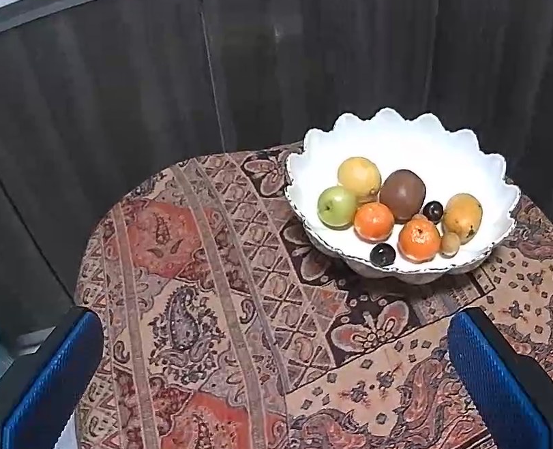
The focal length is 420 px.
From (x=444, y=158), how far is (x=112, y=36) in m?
0.50

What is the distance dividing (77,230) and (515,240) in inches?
28.45

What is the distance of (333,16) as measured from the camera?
2.072 feet

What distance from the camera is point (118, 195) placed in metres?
0.71

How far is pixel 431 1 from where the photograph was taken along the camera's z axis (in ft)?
2.20

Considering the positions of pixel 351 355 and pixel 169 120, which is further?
pixel 169 120

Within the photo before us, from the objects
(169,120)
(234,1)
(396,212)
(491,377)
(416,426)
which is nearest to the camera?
(491,377)

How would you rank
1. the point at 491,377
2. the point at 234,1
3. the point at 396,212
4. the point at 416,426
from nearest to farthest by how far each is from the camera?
the point at 491,377 < the point at 416,426 < the point at 396,212 < the point at 234,1

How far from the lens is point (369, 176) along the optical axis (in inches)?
19.65

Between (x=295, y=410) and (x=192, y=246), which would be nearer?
(x=295, y=410)

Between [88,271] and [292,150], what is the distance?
1.127ft

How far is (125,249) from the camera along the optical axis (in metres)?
0.50

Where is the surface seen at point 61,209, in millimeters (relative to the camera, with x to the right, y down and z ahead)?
(-386, -21, 681)

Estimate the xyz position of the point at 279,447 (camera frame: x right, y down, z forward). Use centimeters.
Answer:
(0.3, 19.6, 33.0)

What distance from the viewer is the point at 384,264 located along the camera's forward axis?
1.474ft

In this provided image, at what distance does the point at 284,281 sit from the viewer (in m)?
0.46

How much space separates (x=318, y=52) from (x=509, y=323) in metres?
0.52

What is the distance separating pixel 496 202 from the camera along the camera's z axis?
1.537ft

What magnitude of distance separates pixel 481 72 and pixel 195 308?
60.4 cm

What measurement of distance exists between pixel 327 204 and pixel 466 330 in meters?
0.39

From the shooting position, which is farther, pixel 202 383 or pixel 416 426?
pixel 202 383

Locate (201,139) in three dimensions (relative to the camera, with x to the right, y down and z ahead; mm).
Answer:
(-129, -145, 700)

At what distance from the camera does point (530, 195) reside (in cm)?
62.4
